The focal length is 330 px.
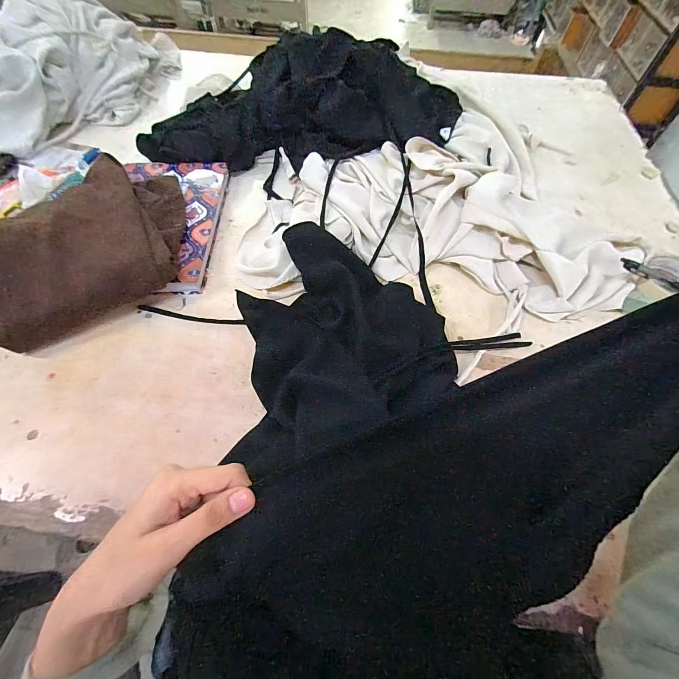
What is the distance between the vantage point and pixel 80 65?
68.2 centimetres

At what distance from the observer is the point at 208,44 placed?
107.9cm

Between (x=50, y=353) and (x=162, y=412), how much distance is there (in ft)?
0.593

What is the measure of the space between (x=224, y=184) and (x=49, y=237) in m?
0.287

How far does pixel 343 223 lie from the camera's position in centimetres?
51.6

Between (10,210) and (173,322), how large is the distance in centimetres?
38.0

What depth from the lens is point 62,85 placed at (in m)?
0.663

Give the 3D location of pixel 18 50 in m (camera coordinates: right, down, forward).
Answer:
(-0.607, -0.547, 0.620)

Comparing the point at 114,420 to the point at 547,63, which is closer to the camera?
the point at 114,420

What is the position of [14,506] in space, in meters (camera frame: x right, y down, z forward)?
(-0.343, 0.176, 0.345)

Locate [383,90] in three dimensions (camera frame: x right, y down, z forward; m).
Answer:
(0.082, -0.467, 0.613)

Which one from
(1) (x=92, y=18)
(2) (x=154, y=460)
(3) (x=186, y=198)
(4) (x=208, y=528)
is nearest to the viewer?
(4) (x=208, y=528)

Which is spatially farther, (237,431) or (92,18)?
(92,18)

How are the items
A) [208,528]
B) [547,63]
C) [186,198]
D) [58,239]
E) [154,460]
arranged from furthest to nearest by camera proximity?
[547,63], [186,198], [58,239], [154,460], [208,528]

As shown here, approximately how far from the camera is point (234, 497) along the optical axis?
7.98 inches

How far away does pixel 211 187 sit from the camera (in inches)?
22.90

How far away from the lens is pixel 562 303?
0.458 meters

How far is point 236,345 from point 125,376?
140 mm

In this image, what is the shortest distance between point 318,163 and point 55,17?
2.278ft

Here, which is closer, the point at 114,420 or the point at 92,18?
the point at 114,420

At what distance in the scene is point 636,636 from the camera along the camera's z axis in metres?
0.252

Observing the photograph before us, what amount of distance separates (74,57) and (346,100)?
0.583 m

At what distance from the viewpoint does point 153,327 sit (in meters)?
0.451
